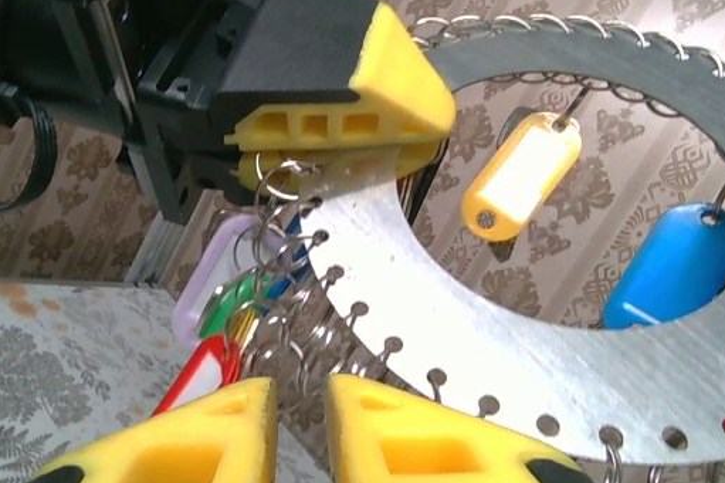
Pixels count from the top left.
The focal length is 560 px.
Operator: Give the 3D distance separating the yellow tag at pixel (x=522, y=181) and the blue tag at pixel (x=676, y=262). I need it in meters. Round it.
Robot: around 0.05 m
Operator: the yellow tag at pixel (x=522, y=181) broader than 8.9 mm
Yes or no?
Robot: yes
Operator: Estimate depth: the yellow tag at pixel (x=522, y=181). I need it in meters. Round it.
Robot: around 0.18 m
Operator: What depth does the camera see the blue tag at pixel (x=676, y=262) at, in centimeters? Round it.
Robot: around 16 cm
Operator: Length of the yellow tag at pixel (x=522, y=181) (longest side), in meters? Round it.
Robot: around 0.04 m
